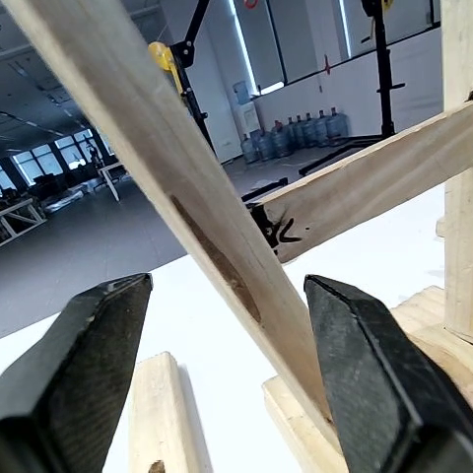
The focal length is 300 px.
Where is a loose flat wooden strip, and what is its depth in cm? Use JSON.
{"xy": [165, 414], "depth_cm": 19.9}
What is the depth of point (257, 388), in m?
0.221
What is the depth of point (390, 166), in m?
0.117
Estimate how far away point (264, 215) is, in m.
0.106
